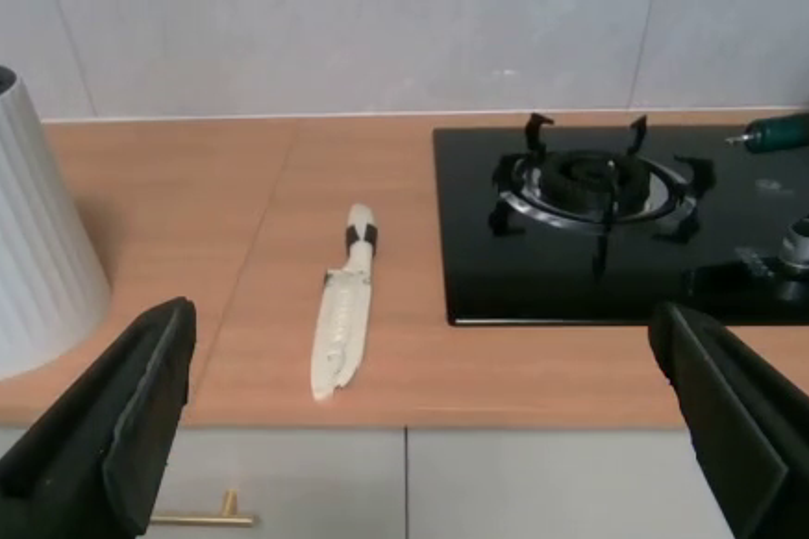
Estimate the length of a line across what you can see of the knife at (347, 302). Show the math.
Real size ≈ 4.1 cm
Endpoints: (323, 299), (369, 306)
Size in the image = √((369 − 323)² + (306 − 299)²) = 47 px
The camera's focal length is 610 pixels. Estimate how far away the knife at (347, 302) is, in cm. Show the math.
Depth = focal length × real size ÷ size in the image = 610 × 4.1 ÷ 47 = 53.2 cm
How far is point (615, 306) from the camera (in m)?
0.533
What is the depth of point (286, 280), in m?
0.571
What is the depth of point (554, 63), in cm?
89.4
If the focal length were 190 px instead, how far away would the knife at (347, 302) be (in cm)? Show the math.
Depth = focal length × real size ÷ size in the image = 190 × 4.1 ÷ 47 = 16.6 cm
